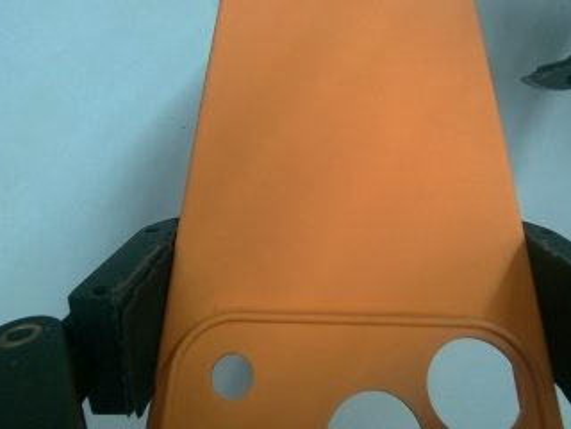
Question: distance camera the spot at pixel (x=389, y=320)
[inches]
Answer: Approximately 2.7in.

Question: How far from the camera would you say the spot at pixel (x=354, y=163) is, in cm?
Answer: It's 7.9cm away.

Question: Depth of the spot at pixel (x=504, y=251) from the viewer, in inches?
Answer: 2.9in.

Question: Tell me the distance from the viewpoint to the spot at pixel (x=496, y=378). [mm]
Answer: 151mm or so.

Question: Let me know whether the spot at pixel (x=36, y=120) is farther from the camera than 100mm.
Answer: Yes

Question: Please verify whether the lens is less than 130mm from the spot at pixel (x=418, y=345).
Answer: Yes

